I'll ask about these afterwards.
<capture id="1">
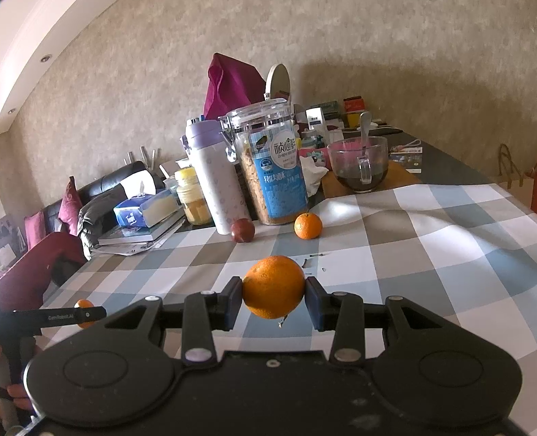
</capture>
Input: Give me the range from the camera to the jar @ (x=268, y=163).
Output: 35.9 cm
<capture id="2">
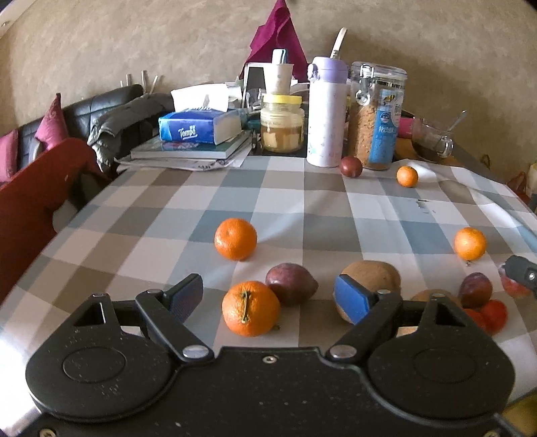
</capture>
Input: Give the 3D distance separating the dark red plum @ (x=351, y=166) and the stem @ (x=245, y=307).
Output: 29.7 cm
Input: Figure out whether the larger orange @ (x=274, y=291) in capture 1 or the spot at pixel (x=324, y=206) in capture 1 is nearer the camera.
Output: The larger orange @ (x=274, y=291) in capture 1
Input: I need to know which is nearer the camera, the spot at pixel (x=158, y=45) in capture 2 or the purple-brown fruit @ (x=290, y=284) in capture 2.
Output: The purple-brown fruit @ (x=290, y=284) in capture 2
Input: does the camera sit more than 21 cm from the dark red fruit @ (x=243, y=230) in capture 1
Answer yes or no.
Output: Yes
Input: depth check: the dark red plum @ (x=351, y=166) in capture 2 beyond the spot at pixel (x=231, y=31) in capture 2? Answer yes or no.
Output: No
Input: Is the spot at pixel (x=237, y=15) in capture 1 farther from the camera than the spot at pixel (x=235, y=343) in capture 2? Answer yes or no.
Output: Yes
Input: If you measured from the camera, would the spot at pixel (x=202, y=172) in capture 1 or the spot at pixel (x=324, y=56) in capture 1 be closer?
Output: The spot at pixel (x=202, y=172) in capture 1
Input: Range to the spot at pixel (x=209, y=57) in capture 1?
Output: 131.7 cm
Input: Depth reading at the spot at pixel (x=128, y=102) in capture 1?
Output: 154.6 cm
